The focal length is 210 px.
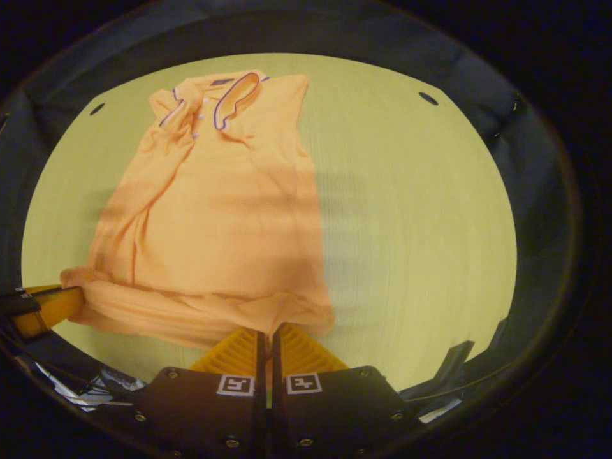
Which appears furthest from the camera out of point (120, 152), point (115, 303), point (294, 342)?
point (120, 152)

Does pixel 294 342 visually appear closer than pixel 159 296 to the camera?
Yes

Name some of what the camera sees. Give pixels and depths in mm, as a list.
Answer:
- table (419, 210): 241 mm
- shirt (222, 210): 210 mm

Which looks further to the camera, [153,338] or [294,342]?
[153,338]

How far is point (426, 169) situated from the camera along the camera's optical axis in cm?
26.2

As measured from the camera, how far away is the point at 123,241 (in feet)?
0.575

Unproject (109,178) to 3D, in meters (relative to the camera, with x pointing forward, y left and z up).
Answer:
(0.196, 0.295, 0.096)

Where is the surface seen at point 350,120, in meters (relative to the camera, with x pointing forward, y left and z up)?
(0.270, -0.078, 0.189)

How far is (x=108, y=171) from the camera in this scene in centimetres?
19.9

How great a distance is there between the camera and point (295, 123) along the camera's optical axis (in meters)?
0.252

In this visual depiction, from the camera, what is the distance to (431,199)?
9.79 inches

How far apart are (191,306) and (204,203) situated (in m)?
0.129

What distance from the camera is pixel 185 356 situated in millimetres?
155

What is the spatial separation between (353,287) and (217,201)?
0.604 ft

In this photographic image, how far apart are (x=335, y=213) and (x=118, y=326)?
0.310m

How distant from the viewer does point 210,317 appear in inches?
6.42

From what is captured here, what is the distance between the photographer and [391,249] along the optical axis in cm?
22.1

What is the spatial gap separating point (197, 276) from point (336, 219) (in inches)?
6.48
